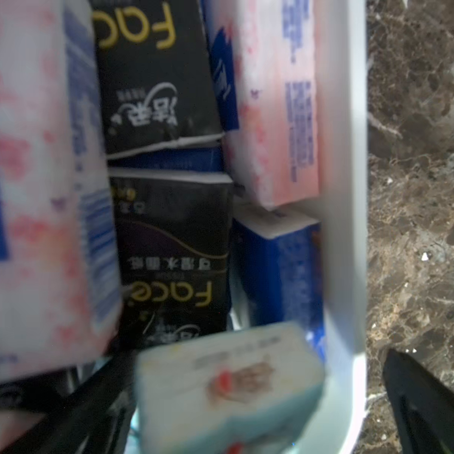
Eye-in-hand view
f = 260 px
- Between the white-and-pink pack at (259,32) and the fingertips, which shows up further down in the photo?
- The fingertips are further down in the photo.
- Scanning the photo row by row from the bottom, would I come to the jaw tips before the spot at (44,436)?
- No.
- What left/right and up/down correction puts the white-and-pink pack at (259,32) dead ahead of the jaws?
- Slide 0 cm left and 10 cm up.
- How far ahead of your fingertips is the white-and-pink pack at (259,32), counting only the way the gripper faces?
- 3 cm from the fingertips.
